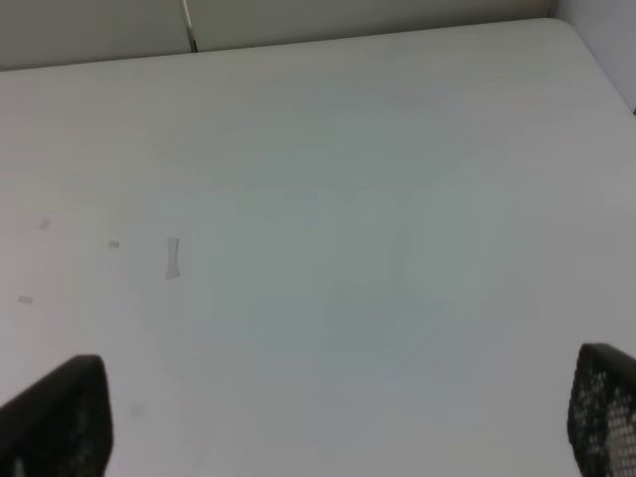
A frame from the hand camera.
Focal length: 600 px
Input: the spot at column 363, row 50 further than 30 cm from cam
Reply YES or NO.
Output: YES
Input: For the log: distance between the spot at column 414, row 124 and the spot at column 610, row 52? [cm]
Output: 21.7
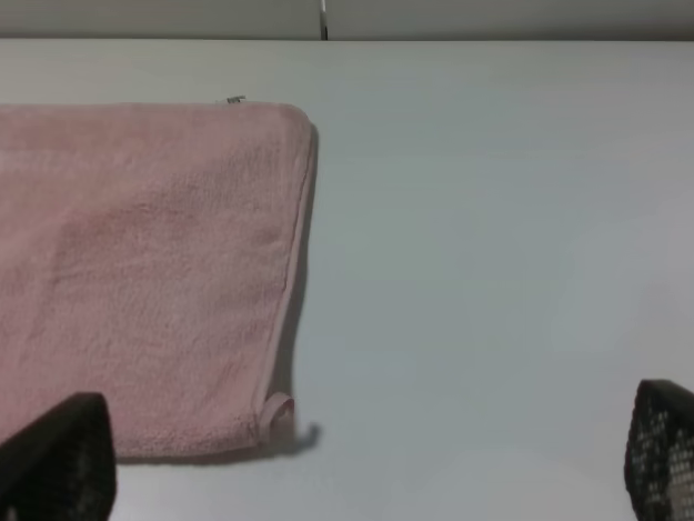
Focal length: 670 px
Input: the spot at column 334, row 240 further than 20 cm from cam
Reply YES or NO.
Output: YES
Input: For the log: distance between the spot at column 334, row 240 and the spot at column 170, row 424? [cm]
Output: 17.6
